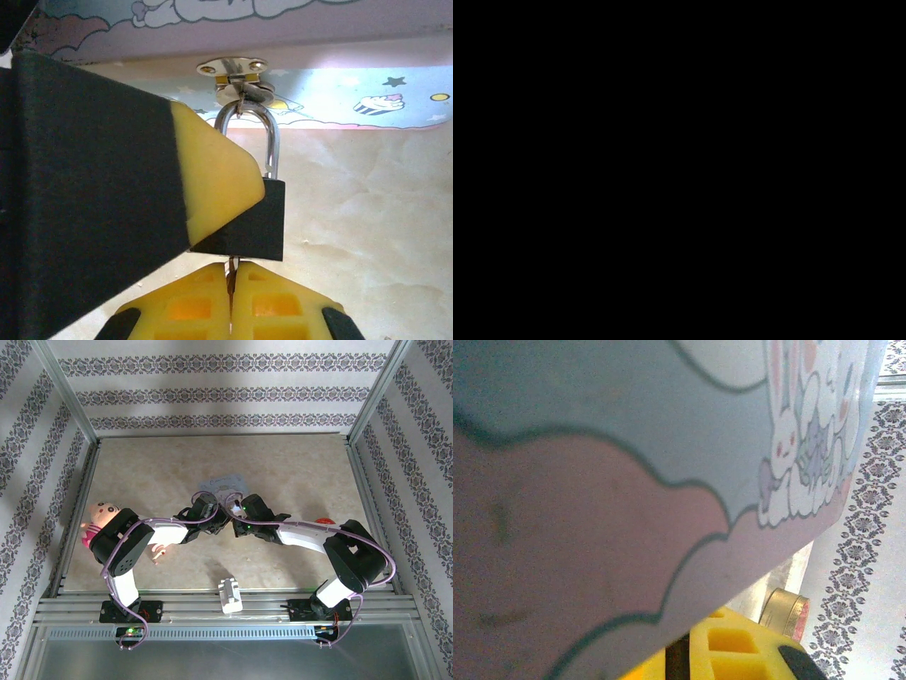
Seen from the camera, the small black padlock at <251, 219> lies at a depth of 3.5 inches.
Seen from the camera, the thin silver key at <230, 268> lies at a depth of 3.4 inches.
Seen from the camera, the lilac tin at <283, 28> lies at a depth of 3.0 inches.
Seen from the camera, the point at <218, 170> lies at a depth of 3.0 inches.
